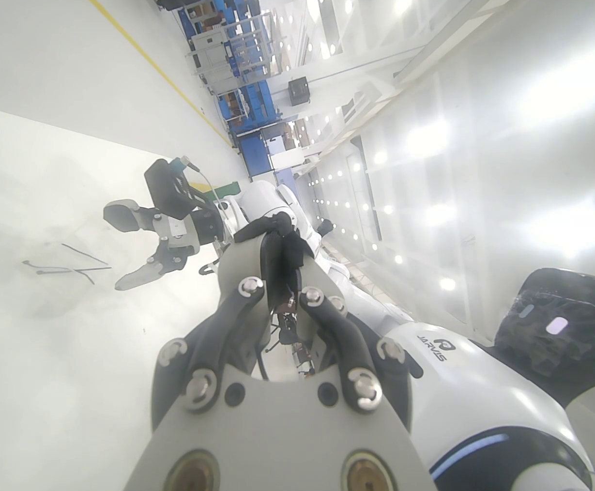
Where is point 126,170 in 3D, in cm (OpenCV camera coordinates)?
(-35.5, -15.5, 42.4)

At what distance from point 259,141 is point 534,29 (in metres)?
4.939

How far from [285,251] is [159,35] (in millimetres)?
4037

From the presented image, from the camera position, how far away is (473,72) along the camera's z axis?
2.857 metres

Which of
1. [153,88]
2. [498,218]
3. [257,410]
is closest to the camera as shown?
[257,410]

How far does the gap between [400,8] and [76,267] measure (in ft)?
18.632

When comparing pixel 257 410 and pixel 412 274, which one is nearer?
pixel 257 410

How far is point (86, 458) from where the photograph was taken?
0.241 m

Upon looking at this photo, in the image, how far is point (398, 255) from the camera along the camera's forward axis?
18.732 ft

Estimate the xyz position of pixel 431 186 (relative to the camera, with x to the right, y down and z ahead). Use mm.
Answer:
(2384, -1070, 3977)

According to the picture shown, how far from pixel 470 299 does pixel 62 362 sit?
5.111m

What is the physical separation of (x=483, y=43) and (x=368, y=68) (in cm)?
195.8

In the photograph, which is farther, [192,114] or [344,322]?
[192,114]

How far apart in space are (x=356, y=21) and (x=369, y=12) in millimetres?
342

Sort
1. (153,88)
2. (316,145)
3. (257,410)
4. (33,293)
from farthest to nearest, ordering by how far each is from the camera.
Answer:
(316,145) > (153,88) > (33,293) > (257,410)

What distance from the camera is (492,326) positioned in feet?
12.595

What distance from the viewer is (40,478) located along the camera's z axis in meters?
0.201

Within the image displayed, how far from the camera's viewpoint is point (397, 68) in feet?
13.065

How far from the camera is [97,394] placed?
10.59 inches

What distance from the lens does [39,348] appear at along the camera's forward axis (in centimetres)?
22.5

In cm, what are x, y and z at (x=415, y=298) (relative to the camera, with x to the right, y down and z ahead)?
(285.5, 127.4, 548.4)

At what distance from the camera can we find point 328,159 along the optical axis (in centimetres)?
718.0

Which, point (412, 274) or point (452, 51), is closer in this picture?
point (452, 51)
